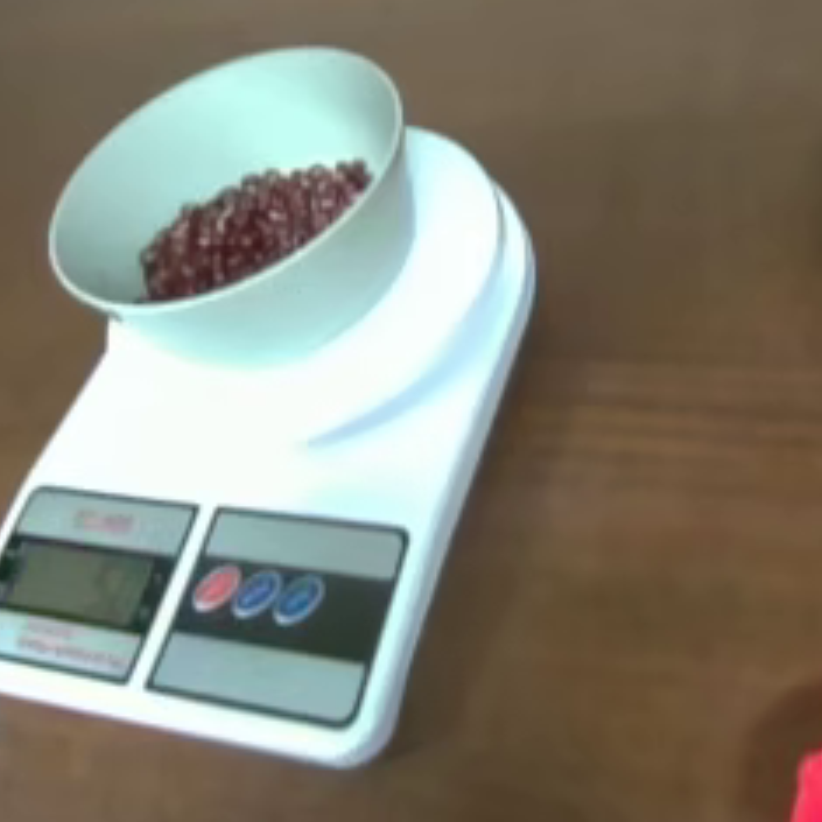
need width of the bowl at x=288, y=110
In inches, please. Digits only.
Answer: 4.7
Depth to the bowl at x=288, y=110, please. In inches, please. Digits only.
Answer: 16.1
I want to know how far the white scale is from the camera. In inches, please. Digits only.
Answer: 13.2
